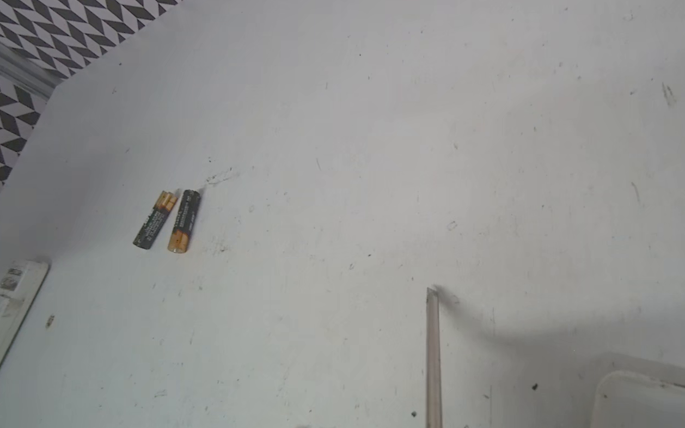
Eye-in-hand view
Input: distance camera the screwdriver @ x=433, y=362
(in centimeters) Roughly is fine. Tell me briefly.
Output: In this image, the depth of the screwdriver @ x=433, y=362 is roughly 13 centimeters.
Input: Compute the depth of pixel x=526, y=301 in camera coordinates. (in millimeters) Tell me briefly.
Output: From where the picture was taken, pixel x=526, y=301 is about 122 millimeters away.
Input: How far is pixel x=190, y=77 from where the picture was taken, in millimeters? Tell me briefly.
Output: From the viewpoint of this photo, pixel x=190, y=77 is 425 millimeters away.
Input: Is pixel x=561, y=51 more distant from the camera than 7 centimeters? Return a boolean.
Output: true
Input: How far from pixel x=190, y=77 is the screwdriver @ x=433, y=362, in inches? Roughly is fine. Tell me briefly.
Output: The actual distance between the screwdriver @ x=433, y=362 and pixel x=190, y=77 is close to 15 inches.
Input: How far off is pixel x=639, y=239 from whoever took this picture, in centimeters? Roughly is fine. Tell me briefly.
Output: The distance from the camera to pixel x=639, y=239 is 11 centimeters.
